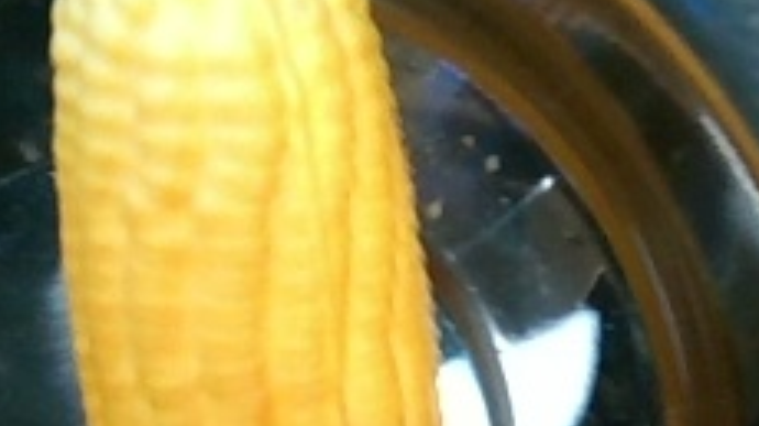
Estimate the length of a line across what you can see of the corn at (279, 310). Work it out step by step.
True size ≈ 4.4 cm
Edges: (73, 336), (427, 292)
Apparent size = sqrt((427 - 73)^2 + (336 - 292)^2) = 357 px
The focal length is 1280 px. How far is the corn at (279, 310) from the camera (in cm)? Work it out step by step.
Depth = focal length * true size / apparent size = 1280 * 4.4 / 357 = 15.8 cm
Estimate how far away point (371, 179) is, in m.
0.15
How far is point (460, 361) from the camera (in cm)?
26.8
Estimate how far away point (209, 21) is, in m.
0.14
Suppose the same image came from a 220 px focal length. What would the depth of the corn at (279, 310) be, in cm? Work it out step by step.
Depth = focal length * true size / apparent size = 220 * 4.4 / 357 = 2.7 cm
